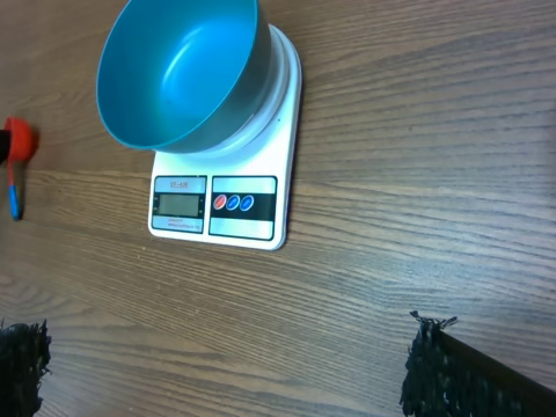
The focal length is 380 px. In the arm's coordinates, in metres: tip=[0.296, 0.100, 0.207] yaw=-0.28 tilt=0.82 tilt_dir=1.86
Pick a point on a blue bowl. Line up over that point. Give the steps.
Blue bowl: at (183, 68)
Spot straight below the gripper: (377, 314)
Offset right in the picture ≈ -0.158 m
Offset up in the picture ≈ 0.232 m
Picture right, in the arm's axes = (cos(yaw), sin(yaw)) = (cos(-0.28), sin(-0.28)) = (0.961, -0.276)
Picture up, in the arm's axes = (-sin(yaw), cos(yaw)) = (0.276, 0.961)
Move = offset right × picture right + offset up × picture up = -0.158 × (0.961, -0.276) + 0.232 × (0.276, 0.961) = (-0.088, 0.267) m
Target = tip + move = (0.296, 0.100) + (-0.088, 0.267) = (0.208, 0.367) m
Distance to move = √((-0.088)² + 0.267²) = 0.281 m
Lined up before the move (within 0.02 m)? 0.281 ≥ 0.02, so no
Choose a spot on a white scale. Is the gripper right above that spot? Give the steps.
White scale: at (219, 185)
Spot straight below the gripper: (377, 314)
Offset right in the picture ≈ -0.127 m
Offset up in the picture ≈ 0.112 m
Picture right, in the arm's axes = (cos(yaw), sin(yaw)) = (cos(-0.28), sin(-0.28)) = (0.961, -0.276)
Picture up, in the arm's axes = (-sin(yaw), cos(yaw)) = (0.276, 0.961)
Move = offset right × picture right + offset up × picture up = -0.127 × (0.961, -0.276) + 0.112 × (0.276, 0.961) = (-0.091, 0.143) m
Target = tip + move = (0.296, 0.100) + (-0.091, 0.143) = (0.205, 0.243) m
Distance to move = √((-0.091)² + 0.143²) = 0.169 m
Lined up (within 0.02 m)? 0.169 ≥ 0.02, so no
